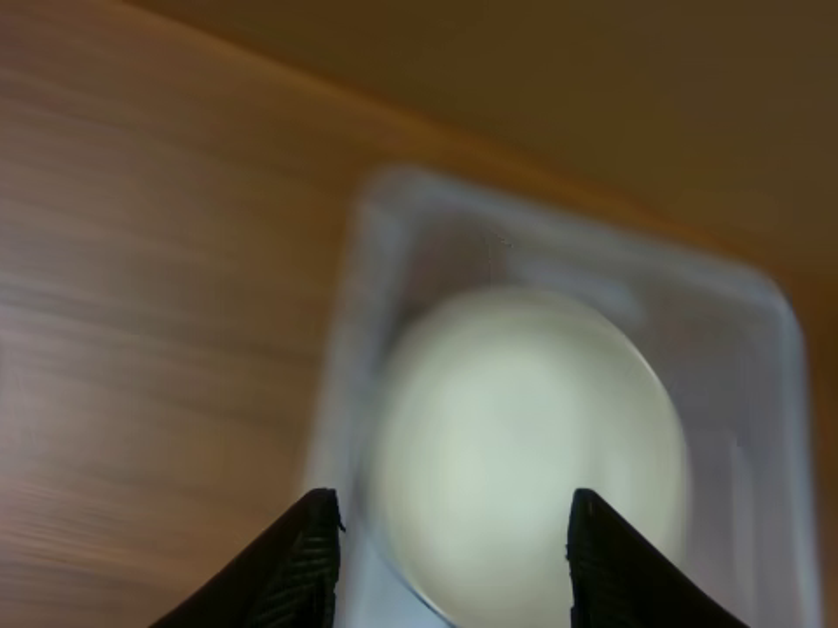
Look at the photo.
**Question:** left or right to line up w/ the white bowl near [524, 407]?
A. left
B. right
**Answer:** B. right

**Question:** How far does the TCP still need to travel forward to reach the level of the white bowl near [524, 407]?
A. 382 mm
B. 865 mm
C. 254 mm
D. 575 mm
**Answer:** C. 254 mm

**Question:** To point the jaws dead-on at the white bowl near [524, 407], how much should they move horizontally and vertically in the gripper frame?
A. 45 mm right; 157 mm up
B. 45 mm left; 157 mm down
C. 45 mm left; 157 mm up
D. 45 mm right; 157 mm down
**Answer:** D. 45 mm right; 157 mm down

